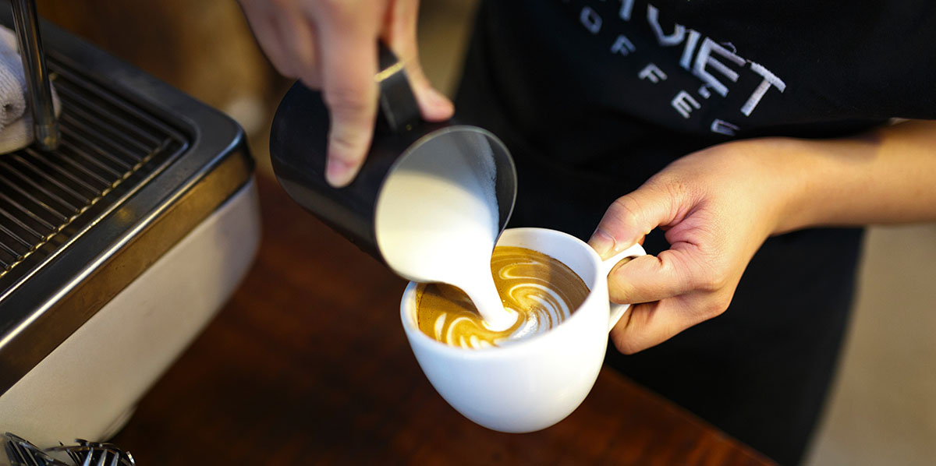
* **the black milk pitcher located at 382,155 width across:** 9.6 centimeters
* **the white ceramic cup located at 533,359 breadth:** 9.6 centimeters
